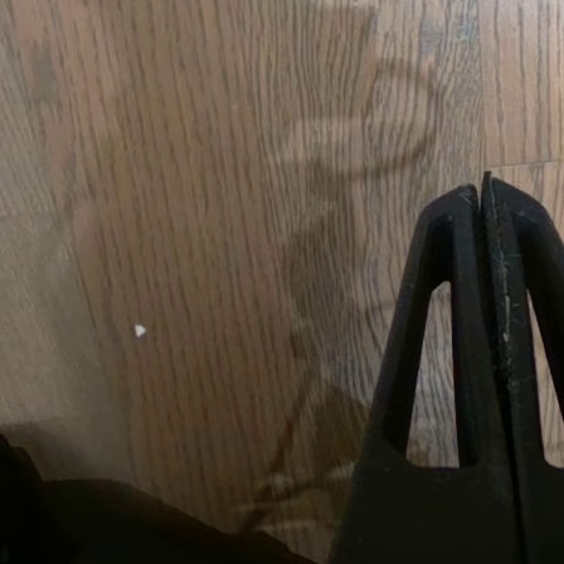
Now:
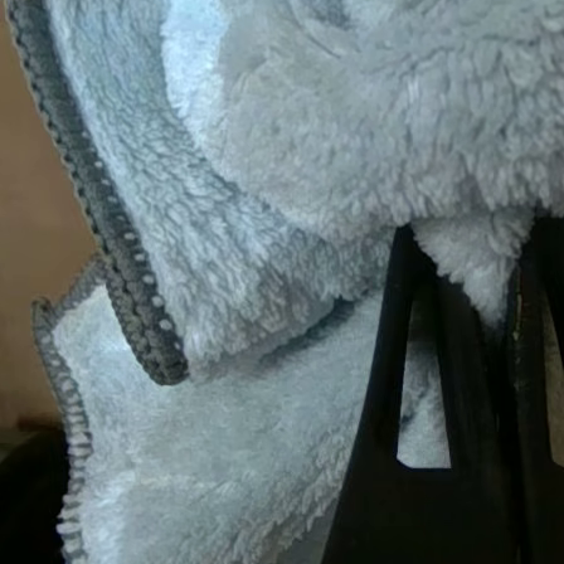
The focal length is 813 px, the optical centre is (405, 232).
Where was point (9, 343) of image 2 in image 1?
out of view
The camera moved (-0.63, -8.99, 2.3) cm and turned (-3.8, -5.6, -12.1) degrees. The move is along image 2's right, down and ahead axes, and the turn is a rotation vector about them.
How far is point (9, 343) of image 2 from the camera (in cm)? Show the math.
Match in image 1: out of view, so can't triangulate
Depth: about 51.8 cm
